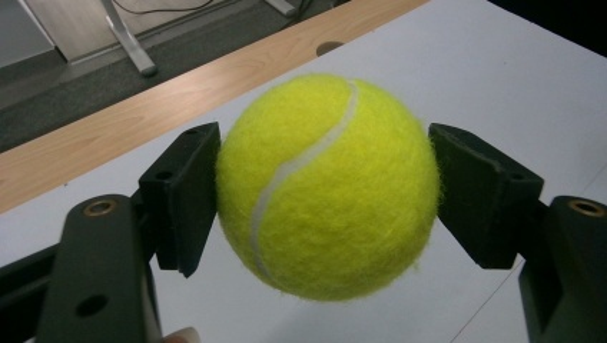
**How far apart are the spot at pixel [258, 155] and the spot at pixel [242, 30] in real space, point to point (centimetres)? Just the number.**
165.3

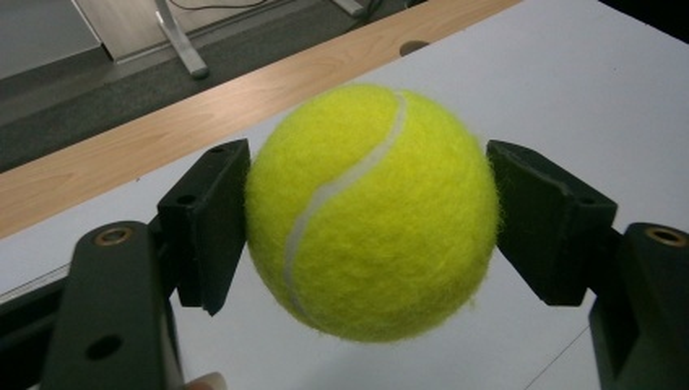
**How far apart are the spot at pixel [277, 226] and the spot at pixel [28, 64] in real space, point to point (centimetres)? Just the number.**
180.5

